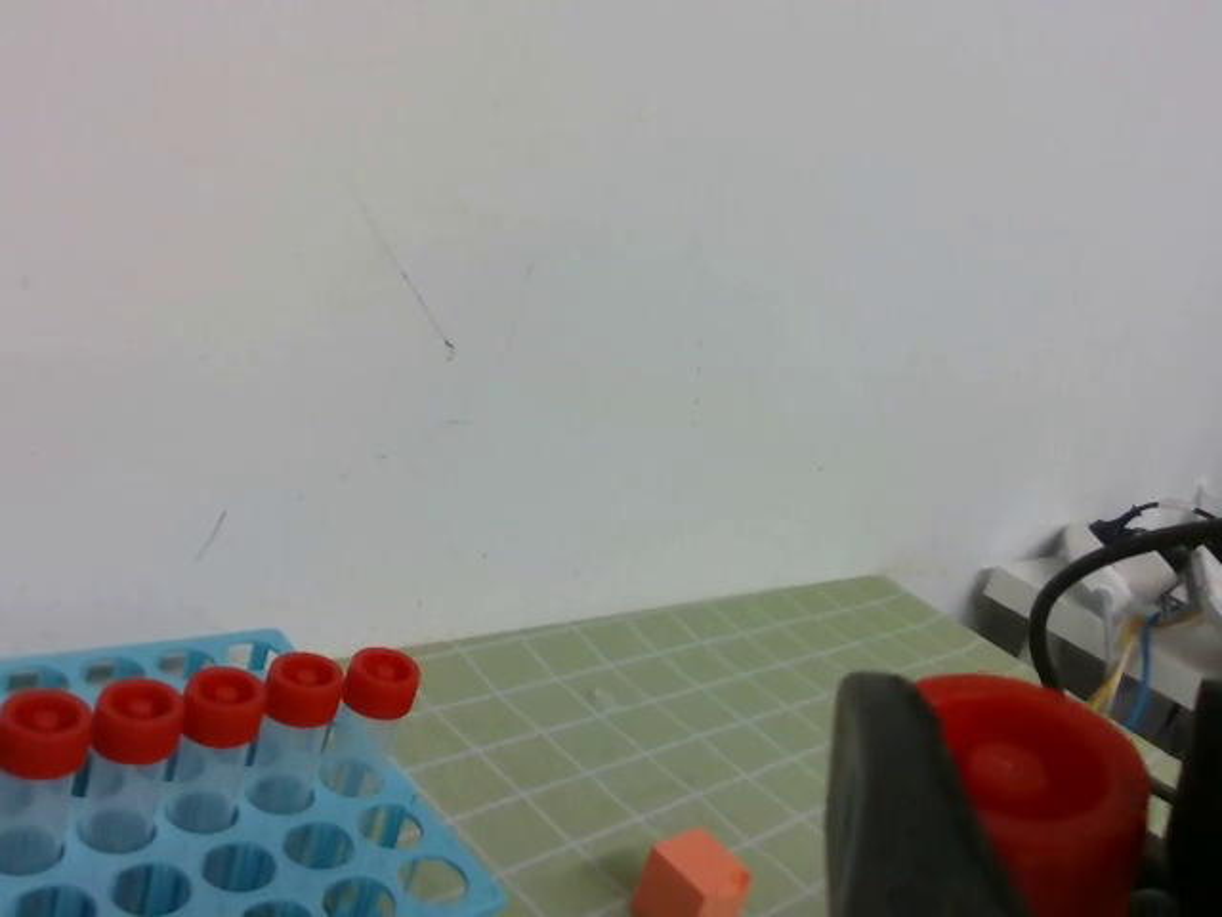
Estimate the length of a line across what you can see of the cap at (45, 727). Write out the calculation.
Physical span ≈ 3.0 cm
Endpoints: (45, 690), (45, 778)
Span in pixels = 778 - 690 = 88 px
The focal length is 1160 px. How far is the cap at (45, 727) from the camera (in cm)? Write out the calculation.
Depth = focal length × physical span / span in pixels = 1160 × 3.0 / 88 = 39.5 cm
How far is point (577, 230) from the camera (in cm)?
63.7
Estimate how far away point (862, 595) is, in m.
1.003
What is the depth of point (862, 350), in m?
0.855
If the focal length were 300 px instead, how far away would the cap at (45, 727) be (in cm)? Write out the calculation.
Depth = focal length × physical span / span in pixels = 300 × 3.0 / 88 = 10.2 cm
